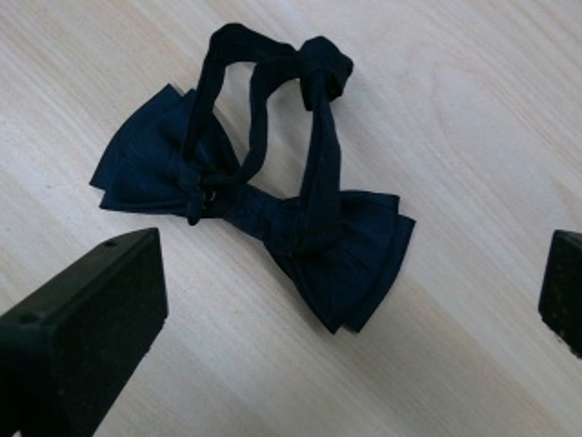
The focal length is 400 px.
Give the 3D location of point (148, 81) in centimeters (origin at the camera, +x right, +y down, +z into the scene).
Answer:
(-5.7, -5.5, 16.2)

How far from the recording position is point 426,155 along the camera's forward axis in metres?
0.157

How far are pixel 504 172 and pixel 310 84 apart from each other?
0.285ft

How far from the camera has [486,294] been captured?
0.506 ft

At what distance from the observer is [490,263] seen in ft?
0.507

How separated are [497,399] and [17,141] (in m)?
0.217

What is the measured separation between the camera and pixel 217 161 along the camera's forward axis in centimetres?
14.4

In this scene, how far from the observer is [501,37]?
0.158 meters

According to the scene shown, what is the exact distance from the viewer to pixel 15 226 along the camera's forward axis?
6.36 inches

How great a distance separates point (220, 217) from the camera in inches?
5.73

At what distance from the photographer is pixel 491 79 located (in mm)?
157

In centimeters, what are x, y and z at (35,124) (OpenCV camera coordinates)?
(-10.1, -3.7, 16.3)

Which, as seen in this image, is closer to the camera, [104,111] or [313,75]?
[313,75]

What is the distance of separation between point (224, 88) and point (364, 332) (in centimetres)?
11.2

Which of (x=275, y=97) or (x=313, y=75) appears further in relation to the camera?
(x=275, y=97)

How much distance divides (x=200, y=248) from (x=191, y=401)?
2.35 inches

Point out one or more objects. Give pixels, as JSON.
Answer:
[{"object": "dark navy bow tie", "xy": [251, 206]}]
